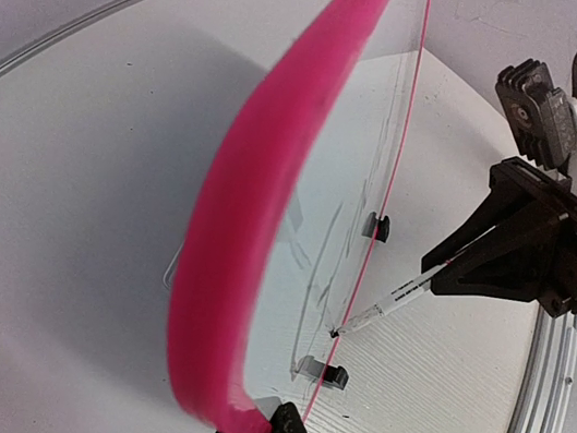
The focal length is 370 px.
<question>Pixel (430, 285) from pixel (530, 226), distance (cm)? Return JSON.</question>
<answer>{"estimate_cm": 6.9}</answer>
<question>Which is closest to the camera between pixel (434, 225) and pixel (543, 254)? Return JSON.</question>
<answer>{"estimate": "pixel (543, 254)"}</answer>
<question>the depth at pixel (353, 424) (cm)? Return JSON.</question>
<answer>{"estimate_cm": 28.2}</answer>
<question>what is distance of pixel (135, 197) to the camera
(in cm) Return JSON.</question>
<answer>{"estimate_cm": 30.8}</answer>
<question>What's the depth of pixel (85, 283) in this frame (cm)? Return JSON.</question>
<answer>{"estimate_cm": 26.1}</answer>
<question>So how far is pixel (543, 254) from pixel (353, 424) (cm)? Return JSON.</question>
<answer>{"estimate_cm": 20.6}</answer>
